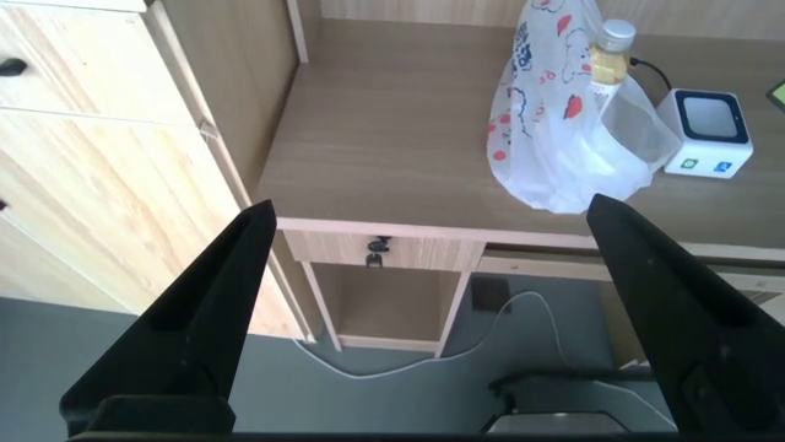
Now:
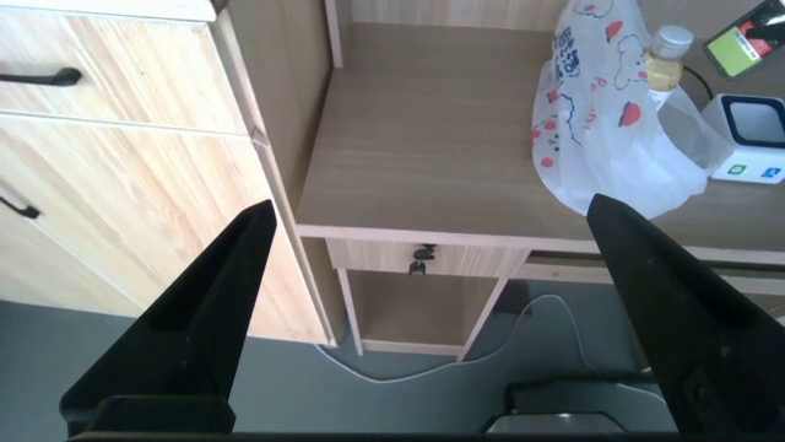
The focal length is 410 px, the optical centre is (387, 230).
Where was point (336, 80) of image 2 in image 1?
[302, 75]
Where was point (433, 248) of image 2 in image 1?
[388, 240]
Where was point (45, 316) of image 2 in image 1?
[29, 310]
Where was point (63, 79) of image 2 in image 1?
[7, 69]
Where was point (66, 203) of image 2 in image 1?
[31, 195]
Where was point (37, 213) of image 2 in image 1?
[3, 204]
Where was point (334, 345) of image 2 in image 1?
[312, 341]
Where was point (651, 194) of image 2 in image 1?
[597, 186]
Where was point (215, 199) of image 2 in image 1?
[173, 191]
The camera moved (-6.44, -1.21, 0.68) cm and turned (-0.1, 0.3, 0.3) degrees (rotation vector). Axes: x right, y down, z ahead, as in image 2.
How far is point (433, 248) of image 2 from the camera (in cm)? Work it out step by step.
Same point in image 1: (388, 240)
Lens distortion: small
With the camera's turn undone = (388, 240) rotated by (0.1, -0.3, -0.3) degrees = (386, 239)
Parallax in x = 386 − 433 = -47 px
Pixels from centre = 386 − 387 = -1 px
Depth = (focal length × move right − pixels from centre × move ahead) / parallax = (410 × (-6.44) − (-1) × 0.68) / (-47) = (-2640.4 − (-0.68)) / (-47) = -2639.72 / (-47) = 56.2 cm
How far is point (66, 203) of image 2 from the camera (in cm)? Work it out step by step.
Same point in image 1: (31, 195)
Lens distortion: small
With the camera's turn undone = (31, 195) rotated by (0.1, -0.3, -0.3) degrees = (27, 196)
Parallax in x = 27 − 66 = -39 px
Pixels from centre = 27 − 387 = -360 px
Depth = (focal length × move right − pixels from centre × move ahead) / parallax = (410 × (-6.44) − (-360) × 0.68) / (-39) = (-2640.4 − (-244.8)) / (-39) = -2395.6 / (-39) = 61.4 cm
